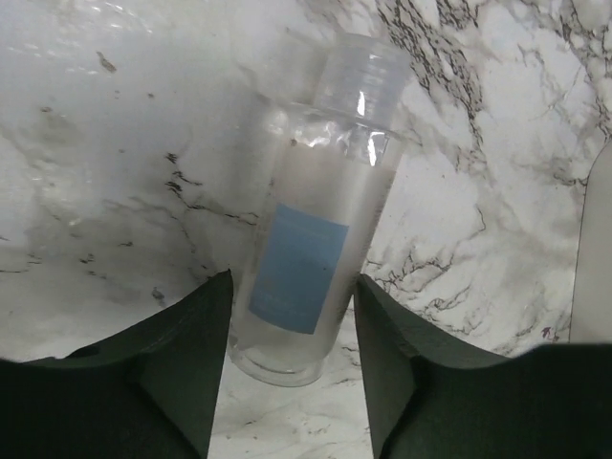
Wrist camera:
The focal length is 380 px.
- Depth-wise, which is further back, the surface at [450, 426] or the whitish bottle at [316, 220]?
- The whitish bottle at [316, 220]
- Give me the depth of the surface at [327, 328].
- About 13.1 centimeters
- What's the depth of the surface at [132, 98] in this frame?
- About 11.8 centimeters
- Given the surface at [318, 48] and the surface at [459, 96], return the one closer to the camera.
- The surface at [318, 48]
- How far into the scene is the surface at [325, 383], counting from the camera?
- About 19.7 centimeters
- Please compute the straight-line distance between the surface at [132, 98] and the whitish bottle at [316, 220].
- About 7.0 centimeters
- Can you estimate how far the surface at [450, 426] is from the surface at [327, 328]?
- About 7.6 centimeters
